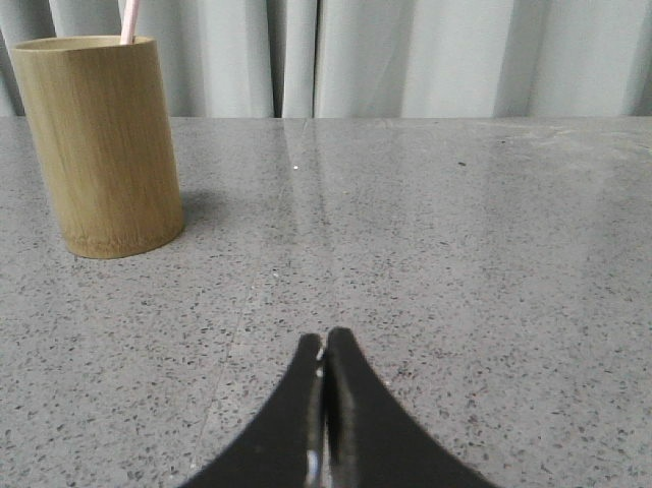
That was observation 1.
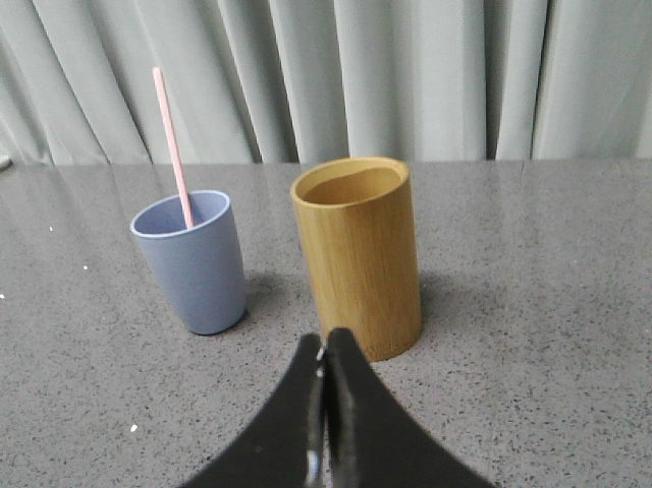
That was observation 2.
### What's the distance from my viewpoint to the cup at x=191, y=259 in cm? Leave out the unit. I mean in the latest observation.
37.4

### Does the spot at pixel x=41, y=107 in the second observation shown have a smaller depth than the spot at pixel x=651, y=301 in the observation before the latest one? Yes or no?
no

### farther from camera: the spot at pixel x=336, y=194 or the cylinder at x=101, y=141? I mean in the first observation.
spot at pixel x=336, y=194

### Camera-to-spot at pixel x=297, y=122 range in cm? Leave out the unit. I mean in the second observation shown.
73.9

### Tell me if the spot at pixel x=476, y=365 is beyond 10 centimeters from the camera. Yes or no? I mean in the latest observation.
yes

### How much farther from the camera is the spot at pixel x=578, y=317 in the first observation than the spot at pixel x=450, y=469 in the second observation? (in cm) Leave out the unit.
20.1

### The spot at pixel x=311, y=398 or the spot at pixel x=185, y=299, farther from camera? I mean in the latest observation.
spot at pixel x=185, y=299

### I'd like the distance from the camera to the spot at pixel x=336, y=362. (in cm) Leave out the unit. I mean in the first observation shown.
9.6

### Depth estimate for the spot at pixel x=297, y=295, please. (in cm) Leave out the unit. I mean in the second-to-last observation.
28.5

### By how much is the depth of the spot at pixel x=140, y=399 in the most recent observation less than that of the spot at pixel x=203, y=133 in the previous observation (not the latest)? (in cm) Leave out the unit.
22.7

